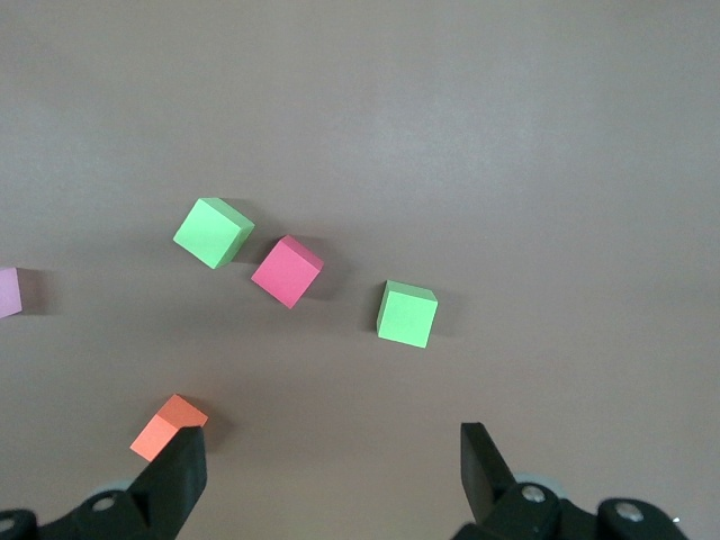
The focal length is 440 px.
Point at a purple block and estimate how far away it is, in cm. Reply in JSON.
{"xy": [11, 304], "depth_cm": 56.5}
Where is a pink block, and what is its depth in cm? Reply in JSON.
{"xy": [290, 267], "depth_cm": 50.6}
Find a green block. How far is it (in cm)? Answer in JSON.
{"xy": [408, 306], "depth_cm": 52.1}
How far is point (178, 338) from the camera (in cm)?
59.0
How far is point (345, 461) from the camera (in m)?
0.625
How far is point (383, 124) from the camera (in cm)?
53.3
